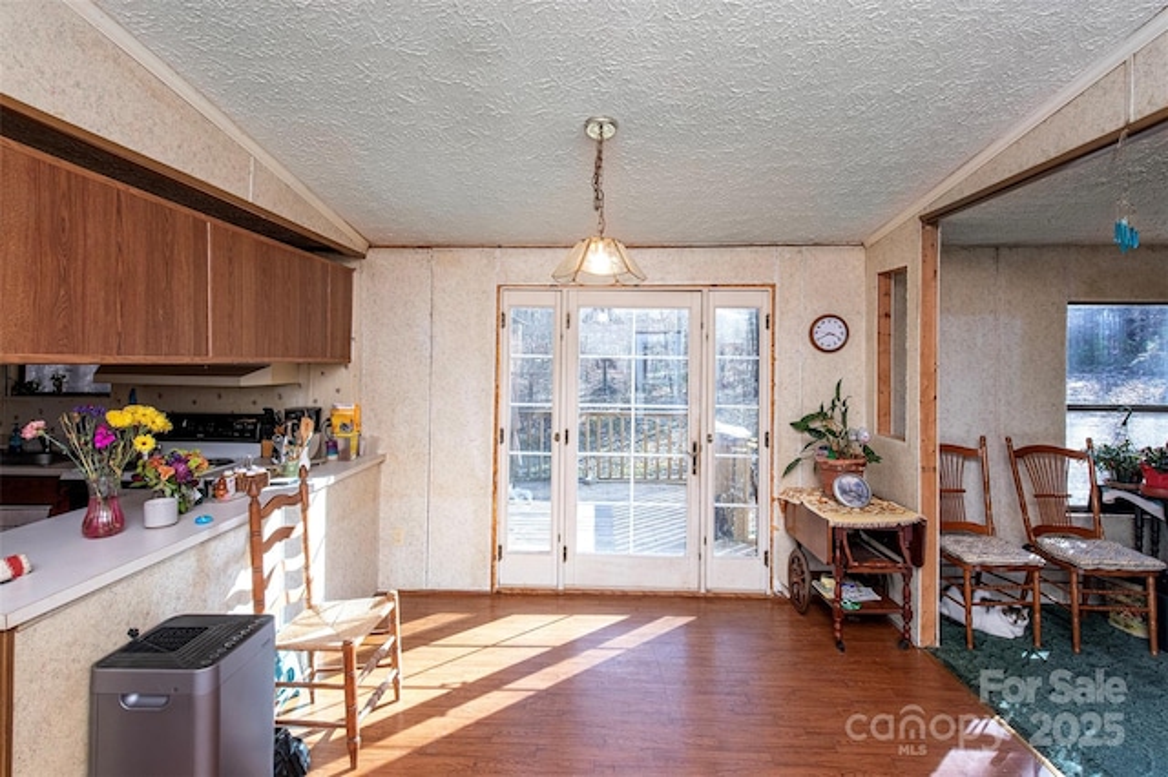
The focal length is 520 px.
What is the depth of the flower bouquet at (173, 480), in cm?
205.3
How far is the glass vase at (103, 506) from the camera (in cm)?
180.1
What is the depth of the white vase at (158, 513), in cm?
191.8
